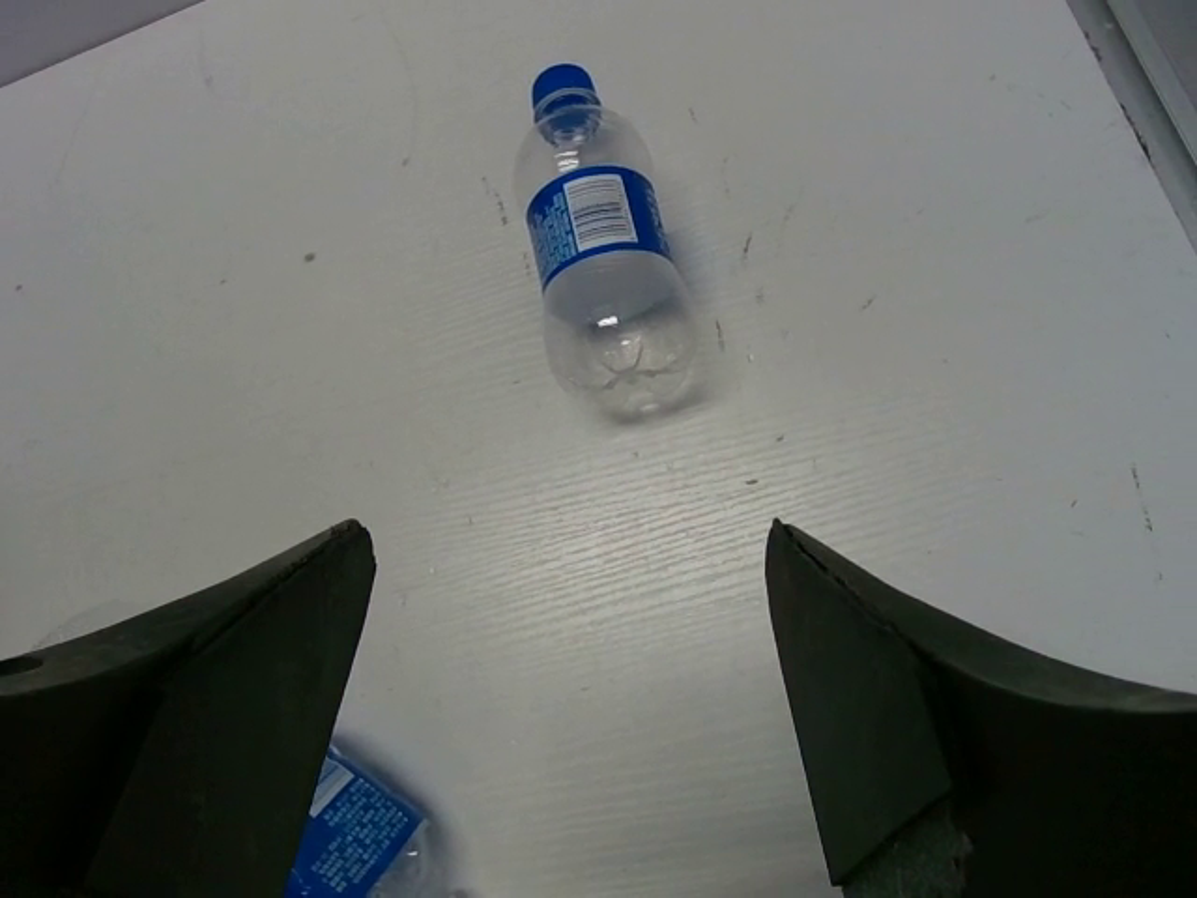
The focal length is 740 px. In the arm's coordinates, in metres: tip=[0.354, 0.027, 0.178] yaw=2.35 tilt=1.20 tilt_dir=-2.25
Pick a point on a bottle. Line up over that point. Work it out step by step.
Bottle: at (618, 317)
Going straight down, the gripper lands at: (689, 614)
Offset right in the picture ≈ -0.022 m
Offset up in the picture ≈ 0.120 m
Picture right, in the arm's axes = (cos(yaw), sin(yaw)) = (cos(2.35), sin(2.35)) = (-0.703, 0.711)
Picture up, in the arm's axes = (-sin(yaw), cos(yaw)) = (-0.711, -0.703)
Move = offset right × picture right + offset up × picture up = -0.022 × (-0.703, 0.711) + 0.120 × (-0.711, -0.703) = (-0.070, -0.100) m
Target = tip + move = (0.354, 0.027) + (-0.070, -0.100) = (0.284, -0.073) m
Distance to move = √((-0.070)² + (-0.100)²) = 0.122 m
Lined up already (within 0.02 m)? 0.122 ≥ 0.02, so no
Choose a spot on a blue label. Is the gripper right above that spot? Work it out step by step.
Blue label: at (595, 210)
Going straight down, the gripper lands at: (689, 614)
Offset right in the picture ≈ -0.024 m
Offset up in the picture ≈ 0.152 m
Picture right, in the arm's axes = (cos(yaw), sin(yaw)) = (cos(2.35), sin(2.35)) = (-0.703, 0.711)
Picture up, in the arm's axes = (-sin(yaw), cos(yaw)) = (-0.711, -0.703)
Move = offset right × picture right + offset up × picture up = -0.024 × (-0.703, 0.711) + 0.152 × (-0.711, -0.703) = (-0.091, -0.124) m
Target = tip + move = (0.354, 0.027) + (-0.091, -0.124) = (0.263, -0.097) m
Distance to move = √((-0.091)² + (-0.124)²) = 0.154 m
Lined up (within 0.02 m)? 0.154 ≥ 0.02, so no
